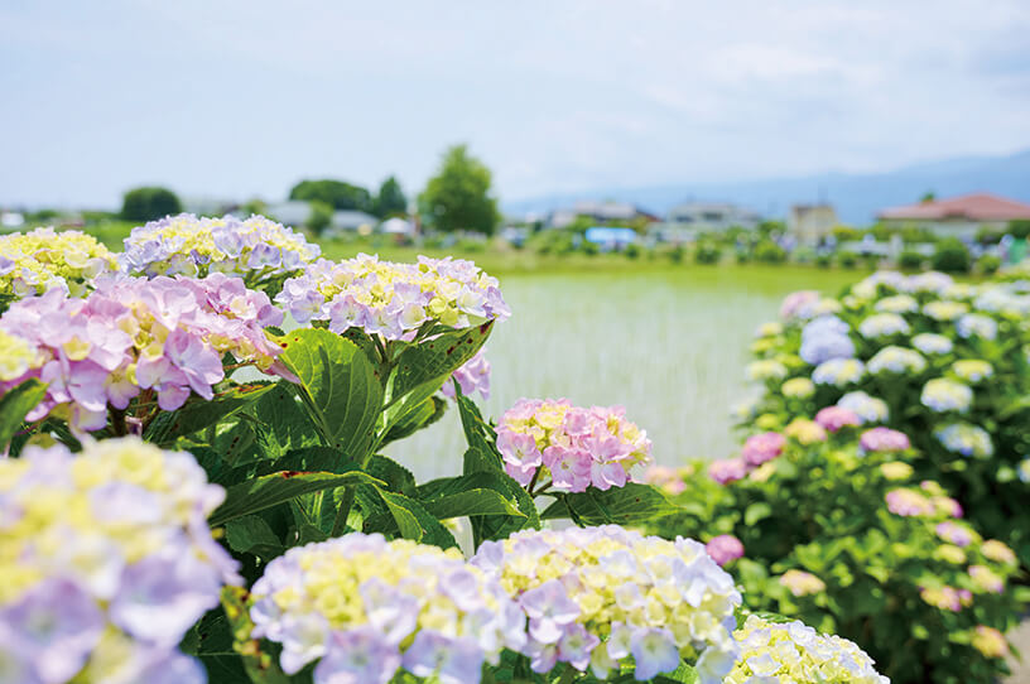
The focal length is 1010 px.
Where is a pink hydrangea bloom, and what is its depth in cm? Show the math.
Position in the image: (571, 444)
Edges: (497, 437), (649, 453)
Size in the image = sqrt((649 - 497)^2 + (453 - 437)^2) = 153 px
Actual size: about 11.7 cm
Depth = focal length * actual size / size in the image = 1010 * 11.7 / 153 = 77.2 cm
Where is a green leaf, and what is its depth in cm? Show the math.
Position in the image: (280, 491)
Edges: (211, 514), (378, 480)
Size in the image = sqrt((378 - 211)^2 + (514 - 480)^2) = 170 px
Actual size: about 11.9 cm
Depth = focal length * actual size / size in the image = 1010 * 11.9 / 170 = 70.7 cm
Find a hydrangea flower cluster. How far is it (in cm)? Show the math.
Position in the image: (394, 294)
Edges: (278, 297), (503, 299)
Size in the image = sqrt((503 - 278)^2 + (299 - 297)^2) = 225 px
Actual size: about 17.2 cm
Depth = focal length * actual size / size in the image = 1010 * 17.2 / 225 = 77.2 cm
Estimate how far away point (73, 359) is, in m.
0.68
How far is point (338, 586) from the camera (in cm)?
65.3
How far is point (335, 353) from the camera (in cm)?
74.1
